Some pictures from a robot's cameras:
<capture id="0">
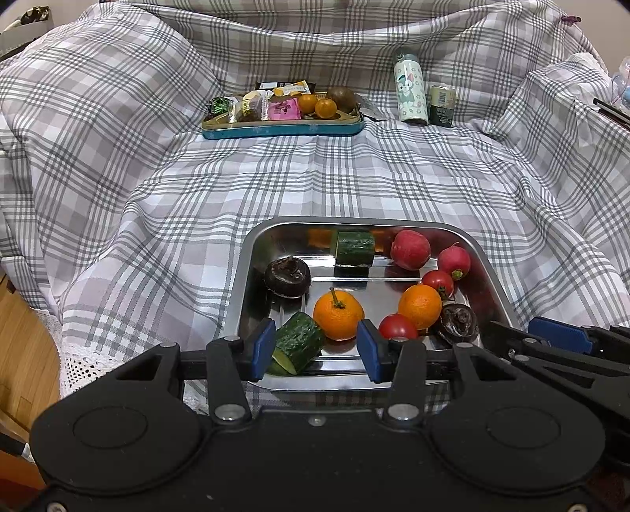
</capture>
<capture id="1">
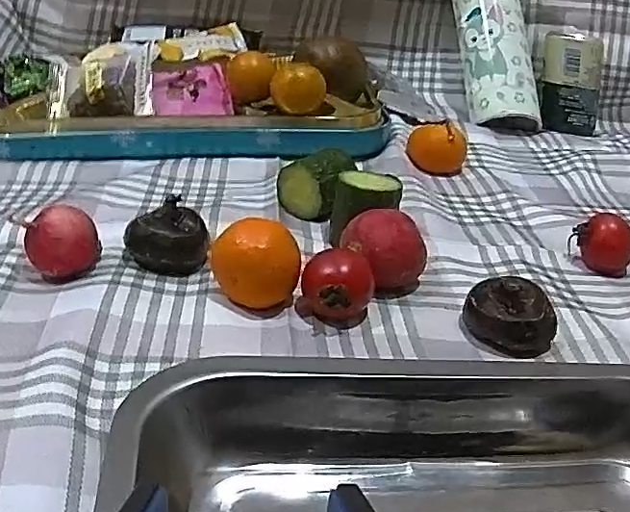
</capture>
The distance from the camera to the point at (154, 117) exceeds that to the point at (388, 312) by 14.1 centimetres.
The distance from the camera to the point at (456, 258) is 38.9 centimetres.
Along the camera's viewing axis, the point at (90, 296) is 32.2 centimetres out.
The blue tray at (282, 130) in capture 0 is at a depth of 48.1 centimetres.
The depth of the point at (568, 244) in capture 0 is 23.5 centimetres.
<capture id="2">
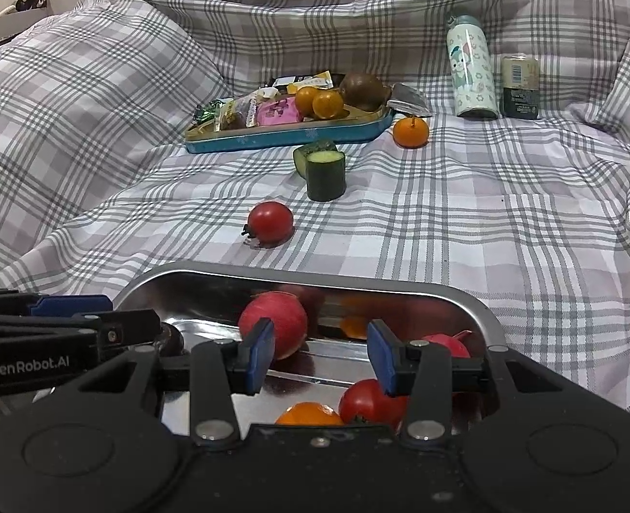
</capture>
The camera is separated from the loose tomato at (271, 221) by 27.5 centimetres.
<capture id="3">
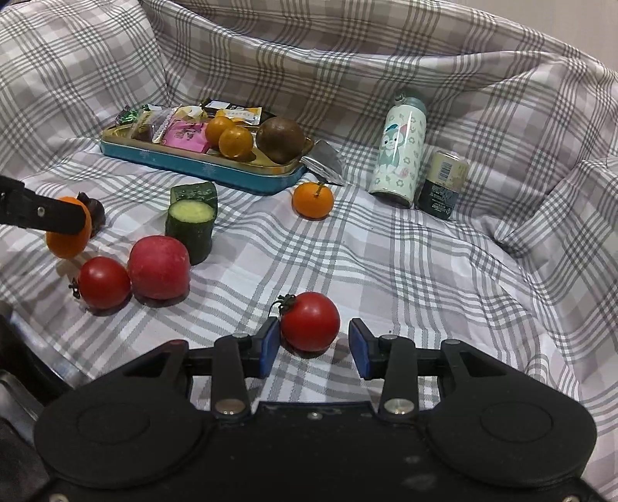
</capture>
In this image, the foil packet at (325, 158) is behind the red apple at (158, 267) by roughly 23.7 centimetres.
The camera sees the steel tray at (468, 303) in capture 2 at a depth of 19.2 centimetres.
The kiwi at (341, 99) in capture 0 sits 49.5 centimetres from the camera.
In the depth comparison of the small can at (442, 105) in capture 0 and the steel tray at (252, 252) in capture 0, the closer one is the steel tray.
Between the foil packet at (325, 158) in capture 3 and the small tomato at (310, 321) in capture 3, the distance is 30.1 centimetres.
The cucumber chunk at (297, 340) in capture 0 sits 21.4 centimetres from the camera.
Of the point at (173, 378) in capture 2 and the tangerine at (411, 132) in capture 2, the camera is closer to the point at (173, 378) in capture 2.
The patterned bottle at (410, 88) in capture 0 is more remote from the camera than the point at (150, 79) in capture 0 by 12.5 centimetres.
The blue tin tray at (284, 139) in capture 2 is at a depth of 44.6 centimetres.
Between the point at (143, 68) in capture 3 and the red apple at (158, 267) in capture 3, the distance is 47.1 centimetres.
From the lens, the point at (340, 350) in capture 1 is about 31.0 centimetres away.
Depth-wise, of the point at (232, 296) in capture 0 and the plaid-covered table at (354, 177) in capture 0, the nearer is the point at (232, 296) in capture 0.
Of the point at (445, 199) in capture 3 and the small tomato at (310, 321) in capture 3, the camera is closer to the small tomato at (310, 321) in capture 3.
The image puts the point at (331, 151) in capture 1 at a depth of 42.8 centimetres.
